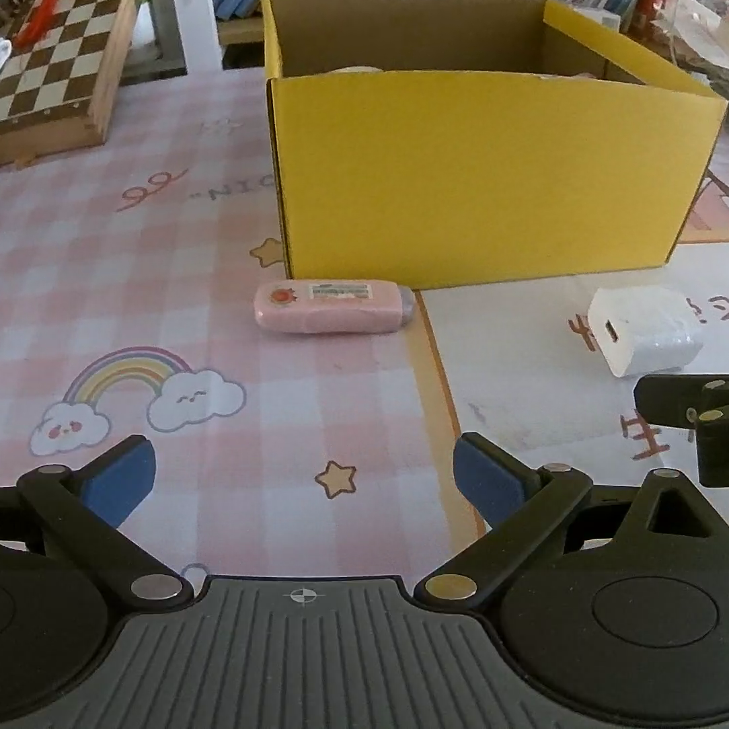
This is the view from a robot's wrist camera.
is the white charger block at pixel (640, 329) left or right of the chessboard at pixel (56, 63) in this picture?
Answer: right
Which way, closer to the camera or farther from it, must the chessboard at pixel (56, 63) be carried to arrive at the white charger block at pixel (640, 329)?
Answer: closer
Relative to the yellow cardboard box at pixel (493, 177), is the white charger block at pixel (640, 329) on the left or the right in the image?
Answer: right
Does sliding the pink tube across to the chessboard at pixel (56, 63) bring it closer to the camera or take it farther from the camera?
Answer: farther
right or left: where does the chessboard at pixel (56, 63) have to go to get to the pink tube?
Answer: right
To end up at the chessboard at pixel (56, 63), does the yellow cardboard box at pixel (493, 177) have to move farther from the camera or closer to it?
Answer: farther
